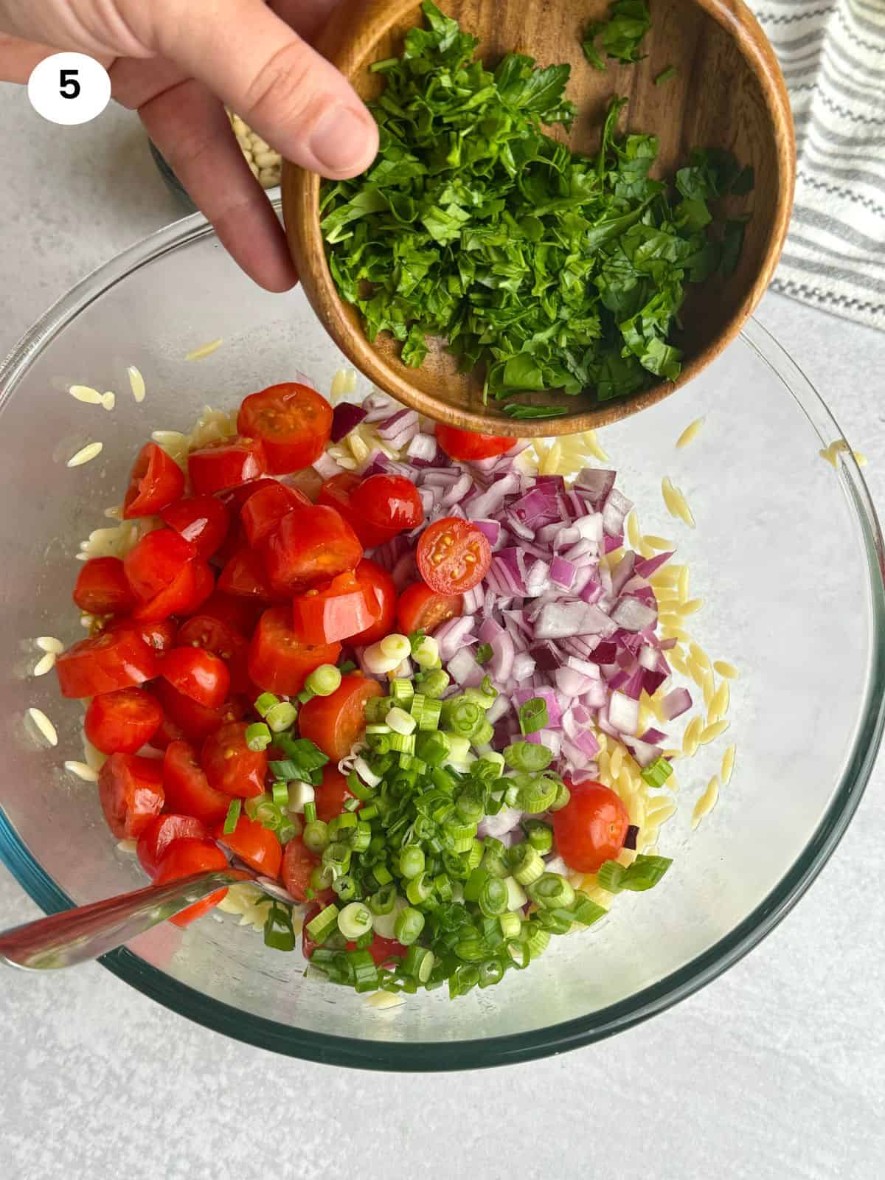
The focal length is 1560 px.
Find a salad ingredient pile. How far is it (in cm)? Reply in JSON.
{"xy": [377, 689], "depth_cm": 46.1}
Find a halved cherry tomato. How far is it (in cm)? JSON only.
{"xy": [310, 549], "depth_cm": 43.8}
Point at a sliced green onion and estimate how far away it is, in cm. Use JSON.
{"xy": [633, 873], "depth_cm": 45.2}
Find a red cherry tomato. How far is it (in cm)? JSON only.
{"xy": [105, 664], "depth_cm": 44.7}
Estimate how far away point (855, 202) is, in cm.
55.2
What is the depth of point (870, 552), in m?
0.484
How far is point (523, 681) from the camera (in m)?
0.475
